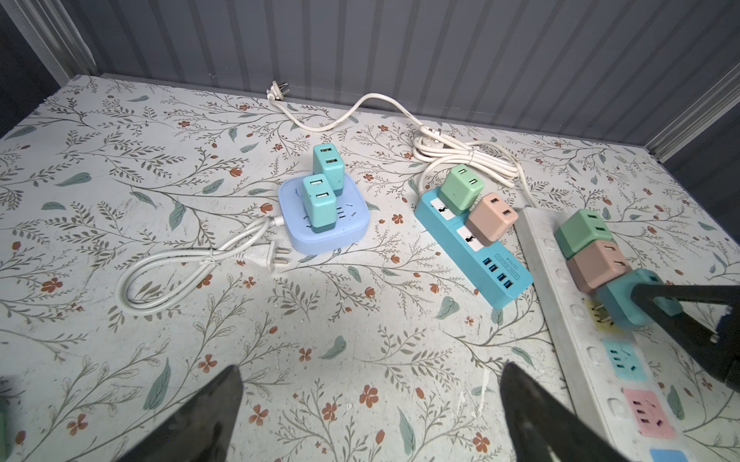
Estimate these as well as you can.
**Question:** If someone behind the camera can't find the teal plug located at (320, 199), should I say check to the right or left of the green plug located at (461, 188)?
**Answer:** left

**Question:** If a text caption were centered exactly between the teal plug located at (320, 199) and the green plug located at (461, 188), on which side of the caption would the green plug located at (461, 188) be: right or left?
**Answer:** right

